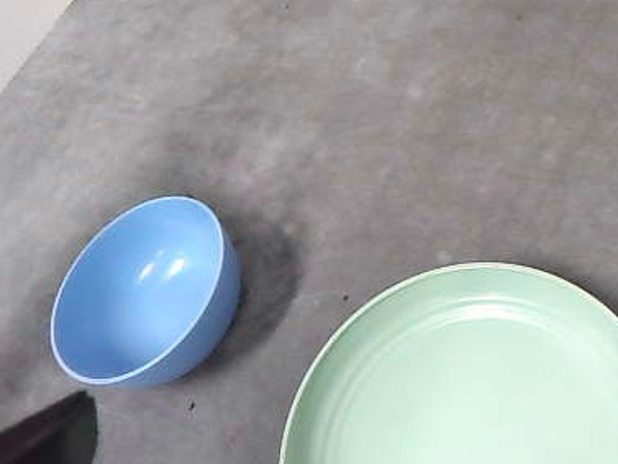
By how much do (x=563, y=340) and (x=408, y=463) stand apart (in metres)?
0.103

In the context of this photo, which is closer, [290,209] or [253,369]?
[253,369]

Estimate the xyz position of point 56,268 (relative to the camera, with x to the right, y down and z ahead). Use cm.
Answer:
(-20.9, 3.0, 63.5)

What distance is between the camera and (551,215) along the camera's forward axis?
428mm

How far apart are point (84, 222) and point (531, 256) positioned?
396mm

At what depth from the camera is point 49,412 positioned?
0.376 ft

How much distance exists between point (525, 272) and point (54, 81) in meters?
0.601

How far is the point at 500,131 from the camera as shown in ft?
1.574

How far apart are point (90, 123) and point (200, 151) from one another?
0.164m

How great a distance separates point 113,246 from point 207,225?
77 millimetres

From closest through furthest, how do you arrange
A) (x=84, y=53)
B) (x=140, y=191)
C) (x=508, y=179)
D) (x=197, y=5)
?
1. (x=508, y=179)
2. (x=140, y=191)
3. (x=197, y=5)
4. (x=84, y=53)

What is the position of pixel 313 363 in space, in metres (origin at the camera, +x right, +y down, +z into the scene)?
(0.003, 0.073, 0.412)

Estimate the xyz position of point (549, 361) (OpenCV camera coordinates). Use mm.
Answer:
(125, 68, 377)

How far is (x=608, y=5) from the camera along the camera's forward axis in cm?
49.1

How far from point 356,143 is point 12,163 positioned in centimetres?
39.4

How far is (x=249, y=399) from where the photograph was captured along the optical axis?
0.465 m

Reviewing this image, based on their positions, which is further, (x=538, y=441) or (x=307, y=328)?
(x=307, y=328)

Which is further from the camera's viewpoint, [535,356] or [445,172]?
[445,172]

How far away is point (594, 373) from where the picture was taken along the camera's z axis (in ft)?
1.188

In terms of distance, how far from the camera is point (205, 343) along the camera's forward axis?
18.17 inches

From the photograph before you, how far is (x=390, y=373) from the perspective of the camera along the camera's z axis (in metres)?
0.418

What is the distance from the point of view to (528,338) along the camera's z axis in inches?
15.26

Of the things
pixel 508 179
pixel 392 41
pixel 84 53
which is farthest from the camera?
pixel 84 53
